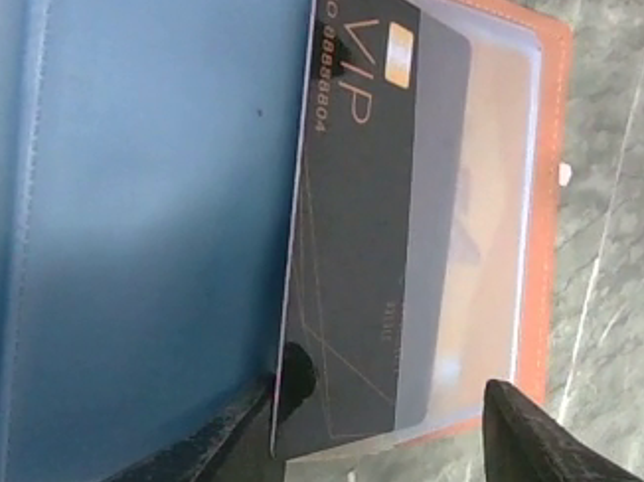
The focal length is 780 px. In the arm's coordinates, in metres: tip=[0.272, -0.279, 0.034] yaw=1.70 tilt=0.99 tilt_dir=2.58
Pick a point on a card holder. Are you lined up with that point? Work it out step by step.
Card holder: at (121, 224)
Where the gripper would land if it went straight down: (371, 387)
Gap right in the image ≈ -0.048 m
Gap up in the image ≈ 0.035 m
Image right, in the arm's axes = (cos(yaw), sin(yaw)) = (cos(1.70), sin(1.70)) = (-0.129, 0.992)
Image up, in the arm's axes = (-sin(yaw), cos(yaw)) = (-0.992, -0.129)
Move = gap right * image right + gap up * image up = -0.048 * (-0.129, 0.992) + 0.035 * (-0.992, -0.129) = (-0.029, -0.052) m
Goal = tip + move = (0.272, -0.279) + (-0.029, -0.052) = (0.243, -0.331) m
Length of the move = sqrt((-0.029)^2 + (-0.052)^2) = 0.060 m
Lined up (within 0.02 m)? 0.060 >= 0.02, so no
